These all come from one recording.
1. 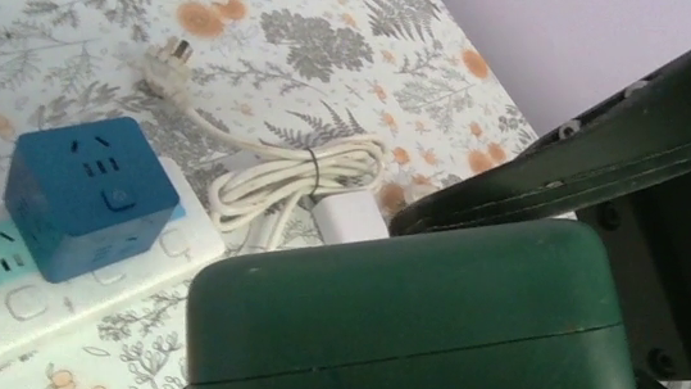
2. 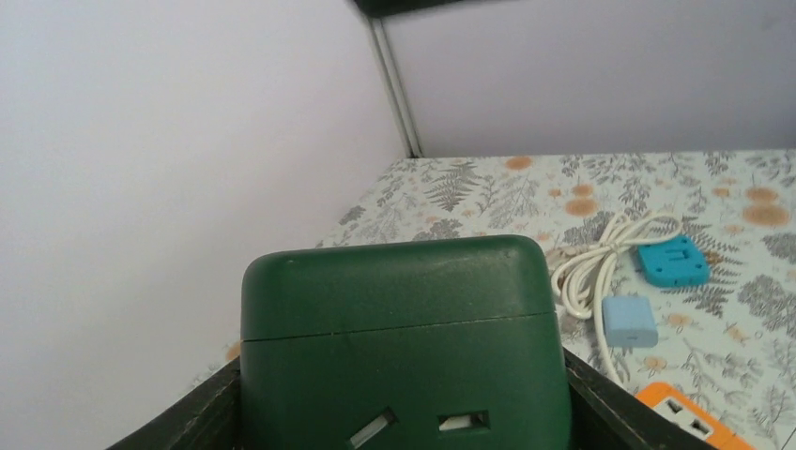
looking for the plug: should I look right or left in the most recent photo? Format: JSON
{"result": "right"}
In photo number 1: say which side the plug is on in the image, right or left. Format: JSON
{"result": "left"}
